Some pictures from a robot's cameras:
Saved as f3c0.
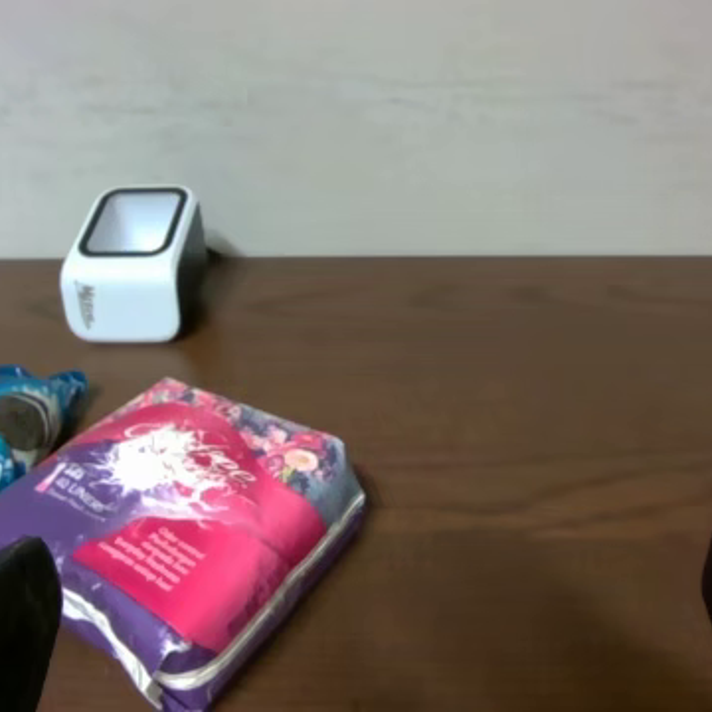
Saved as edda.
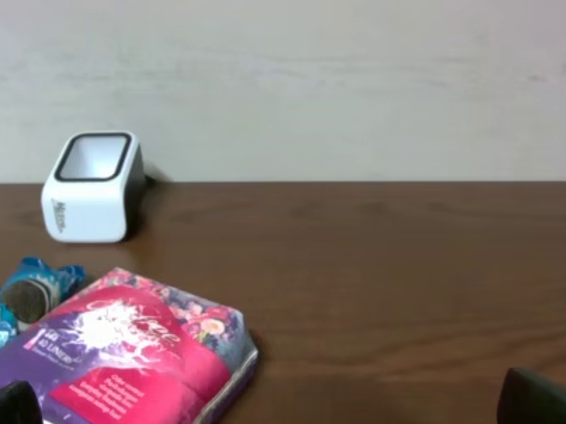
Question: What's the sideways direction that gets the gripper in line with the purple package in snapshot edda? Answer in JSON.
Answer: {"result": "left"}

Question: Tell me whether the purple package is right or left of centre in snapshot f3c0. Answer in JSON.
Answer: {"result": "left"}

